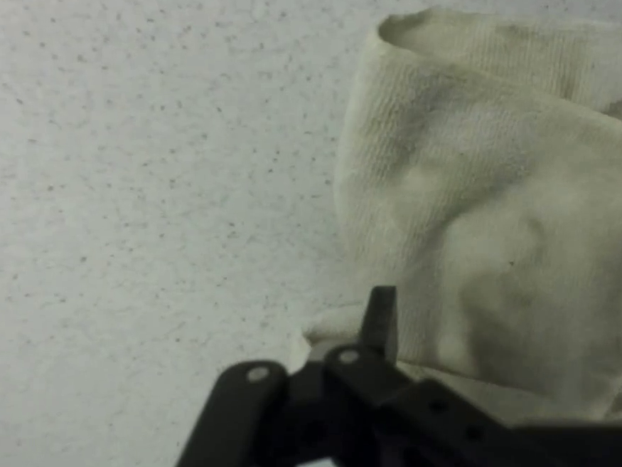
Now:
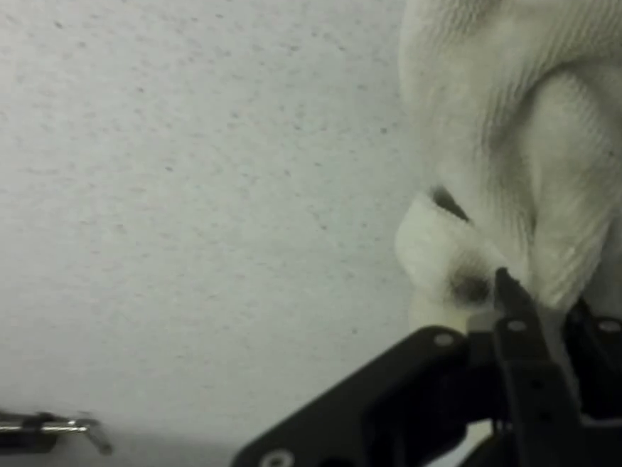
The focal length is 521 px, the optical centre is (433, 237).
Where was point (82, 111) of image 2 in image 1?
out of view
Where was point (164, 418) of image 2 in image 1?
out of view
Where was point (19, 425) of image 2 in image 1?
out of view
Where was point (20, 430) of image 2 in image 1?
out of view
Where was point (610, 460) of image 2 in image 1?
on the gripper
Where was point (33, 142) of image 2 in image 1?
out of view
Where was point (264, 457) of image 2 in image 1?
on the gripper
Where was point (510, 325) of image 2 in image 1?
on the gripper
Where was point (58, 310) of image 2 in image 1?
out of view
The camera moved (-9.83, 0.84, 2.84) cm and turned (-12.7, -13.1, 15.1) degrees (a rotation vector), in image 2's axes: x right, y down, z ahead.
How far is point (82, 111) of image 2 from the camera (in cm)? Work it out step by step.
Same point in image 1: out of view, so can't triangulate
Depth by eye ≈ 22.2 cm
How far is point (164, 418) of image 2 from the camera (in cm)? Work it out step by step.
Same point in image 1: out of view, so can't triangulate
Depth by eye ≈ 38.2 cm
